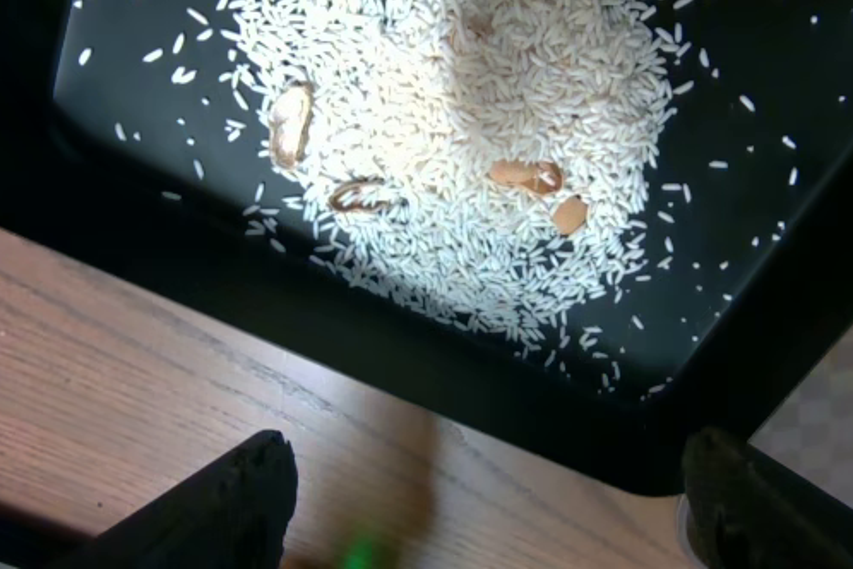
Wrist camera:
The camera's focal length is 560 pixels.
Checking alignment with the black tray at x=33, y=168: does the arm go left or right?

Left, as far as I can tell.

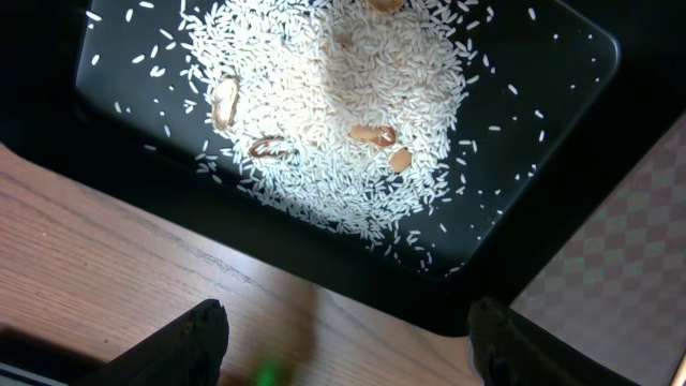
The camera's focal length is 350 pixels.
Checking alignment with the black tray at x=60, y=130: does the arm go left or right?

Left, as far as I can tell.

